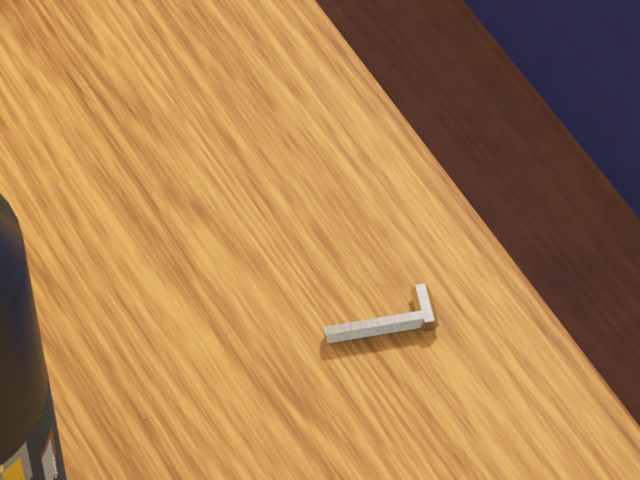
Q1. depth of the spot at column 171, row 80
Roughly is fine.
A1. approx. 1227 mm

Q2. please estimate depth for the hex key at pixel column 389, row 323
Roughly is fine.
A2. approx. 1133 mm

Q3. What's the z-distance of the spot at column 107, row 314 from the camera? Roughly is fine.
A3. approx. 1148 mm

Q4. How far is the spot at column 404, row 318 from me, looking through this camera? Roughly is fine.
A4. approx. 1135 mm

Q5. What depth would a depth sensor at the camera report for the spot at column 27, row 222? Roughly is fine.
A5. approx. 1179 mm

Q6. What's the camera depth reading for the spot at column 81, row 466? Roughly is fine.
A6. approx. 1102 mm

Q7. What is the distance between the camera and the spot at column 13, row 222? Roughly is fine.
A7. approx. 881 mm

